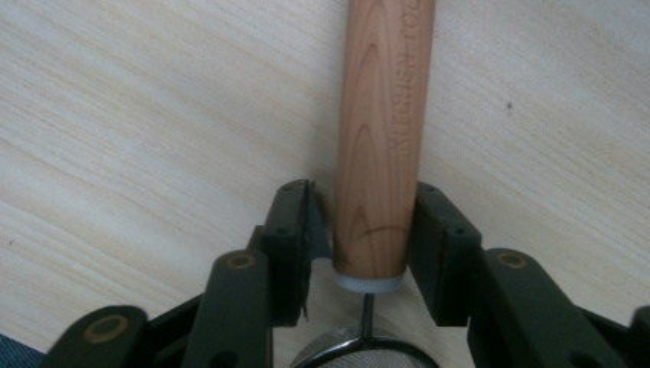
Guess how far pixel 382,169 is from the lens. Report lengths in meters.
Roughly 0.08 meters.
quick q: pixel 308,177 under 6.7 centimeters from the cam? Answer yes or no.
no
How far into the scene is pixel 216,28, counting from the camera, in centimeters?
Approximately 10 centimeters.
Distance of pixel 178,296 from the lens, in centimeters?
Approximately 13 centimeters.
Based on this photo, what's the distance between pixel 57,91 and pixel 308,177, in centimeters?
Somewhere around 9 centimeters.
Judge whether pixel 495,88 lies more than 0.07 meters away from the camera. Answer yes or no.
yes
